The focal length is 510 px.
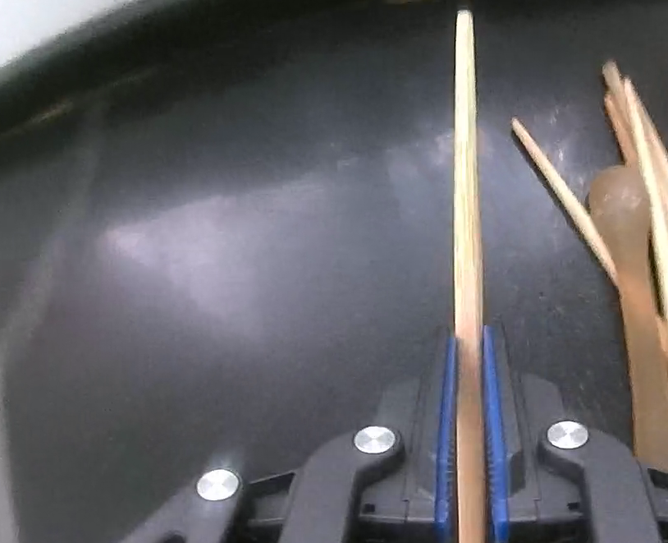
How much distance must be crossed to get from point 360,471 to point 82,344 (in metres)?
0.188

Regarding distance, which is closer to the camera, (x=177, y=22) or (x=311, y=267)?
(x=311, y=267)

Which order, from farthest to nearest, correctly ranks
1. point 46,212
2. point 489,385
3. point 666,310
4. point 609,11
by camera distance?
point 46,212, point 609,11, point 666,310, point 489,385

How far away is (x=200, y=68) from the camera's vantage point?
0.860 ft

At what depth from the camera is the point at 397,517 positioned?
2.85 inches

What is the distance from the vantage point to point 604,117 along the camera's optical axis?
0.657 ft

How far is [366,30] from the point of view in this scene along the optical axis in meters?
0.247

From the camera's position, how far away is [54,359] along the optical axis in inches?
8.64

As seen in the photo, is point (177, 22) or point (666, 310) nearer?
point (666, 310)

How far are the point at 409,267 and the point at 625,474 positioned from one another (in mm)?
137

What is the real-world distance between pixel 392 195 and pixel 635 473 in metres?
0.160

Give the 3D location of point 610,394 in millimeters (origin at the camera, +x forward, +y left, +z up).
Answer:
(162, -99, -49)

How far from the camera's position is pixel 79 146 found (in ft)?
0.863

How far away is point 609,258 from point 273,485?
0.509ft

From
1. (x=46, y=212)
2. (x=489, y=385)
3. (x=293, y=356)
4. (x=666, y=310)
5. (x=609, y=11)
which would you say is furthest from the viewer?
(x=46, y=212)

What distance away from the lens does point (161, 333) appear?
0.211 metres

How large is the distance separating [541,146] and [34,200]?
0.276m

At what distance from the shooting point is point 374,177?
0.703 feet

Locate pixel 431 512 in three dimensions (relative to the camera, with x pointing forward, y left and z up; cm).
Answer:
(7.3, -1.3, -3.8)

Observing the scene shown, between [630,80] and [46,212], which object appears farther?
[46,212]

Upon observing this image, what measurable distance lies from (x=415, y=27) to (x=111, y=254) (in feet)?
0.636

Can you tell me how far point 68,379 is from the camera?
0.704 ft

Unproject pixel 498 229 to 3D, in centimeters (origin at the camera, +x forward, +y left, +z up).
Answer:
(19.4, -6.6, 1.7)
